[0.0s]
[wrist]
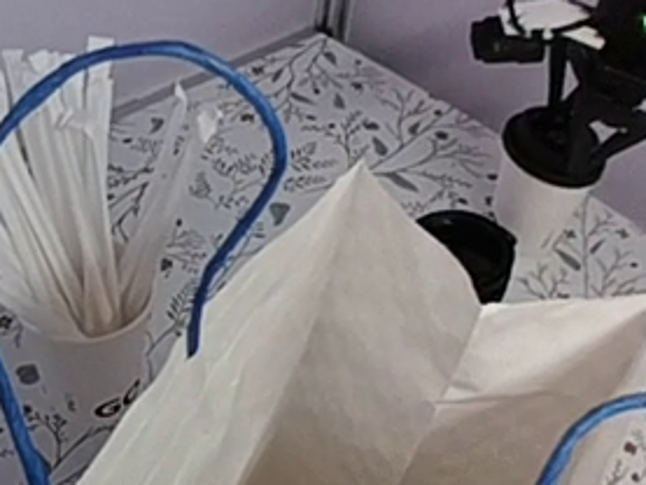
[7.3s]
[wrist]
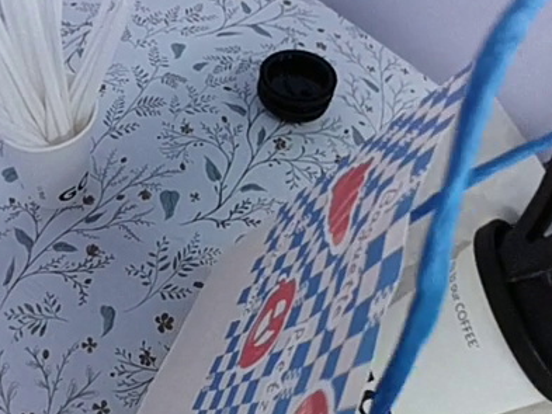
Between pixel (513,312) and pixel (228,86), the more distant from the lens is pixel (228,86).
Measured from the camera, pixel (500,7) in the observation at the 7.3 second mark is 616mm away.
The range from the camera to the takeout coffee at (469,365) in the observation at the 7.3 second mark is 172mm.
